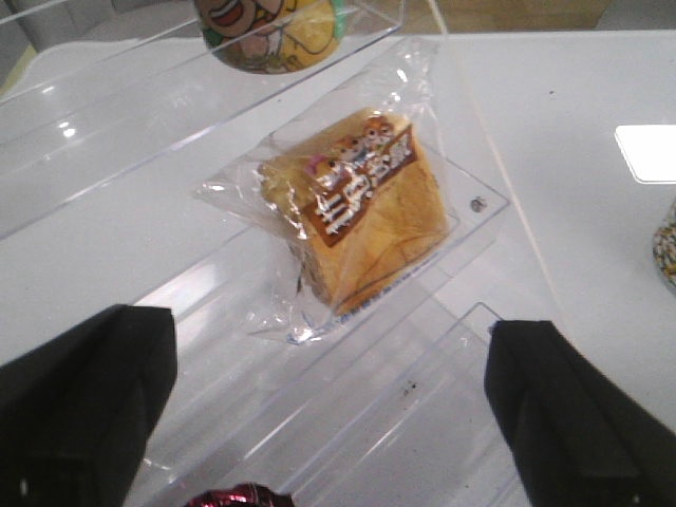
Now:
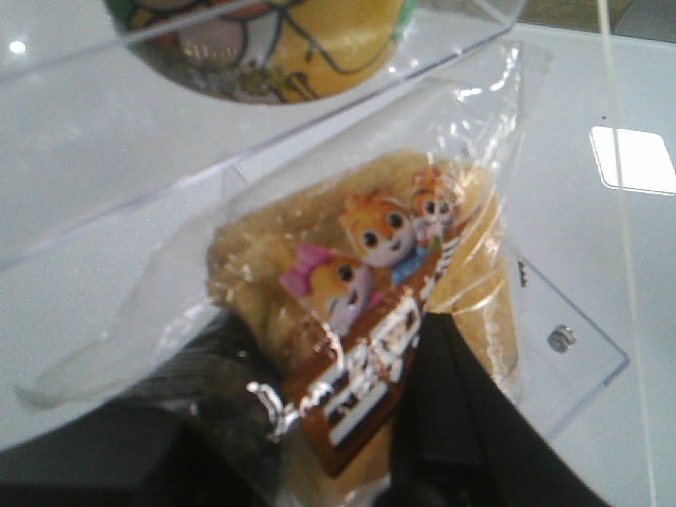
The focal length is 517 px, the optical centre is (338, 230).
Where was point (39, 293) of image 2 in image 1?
[143, 262]
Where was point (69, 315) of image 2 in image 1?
[164, 273]
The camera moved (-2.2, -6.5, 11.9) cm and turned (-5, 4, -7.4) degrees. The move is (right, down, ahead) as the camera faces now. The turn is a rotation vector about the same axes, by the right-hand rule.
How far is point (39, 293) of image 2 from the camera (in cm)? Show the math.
Match in image 1: (143, 262)
Lens distortion: small
Without the rotation = (143, 262) rotated by (5, -4, 7.4) degrees = (101, 189)
Parallax in y = 189 − 293 = -104 px
Pixels from centre = 189 − 230 = -41 px
Depth = (focal length × move down − pixels from centre × move ahead) ÷ parallax = (517 × (-6.5) − (-41) × 11.9) ÷ (-104) = (-3360.5 − (-487.9)) ÷ (-104) = -2872.6 ÷ (-104) = 27.6 cm
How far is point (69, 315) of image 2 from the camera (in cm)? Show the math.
Match in image 1: (164, 273)
Lens distortion: small
Without the rotation = (164, 273) rotated by (5, -4, 7.4) degrees = (122, 203)
Parallax in y = 203 − 315 = -112 px
Pixels from centre = 203 − 230 = -27 px
Depth = (focal length × move down − pixels from centre × move ahead) ÷ parallax = (517 × (-6.5) − (-27) × 11.9) ÷ (-112) = (-3360.5 − (-321.3)) ÷ (-112) = -3039.2 ÷ (-112) = 27.1 cm
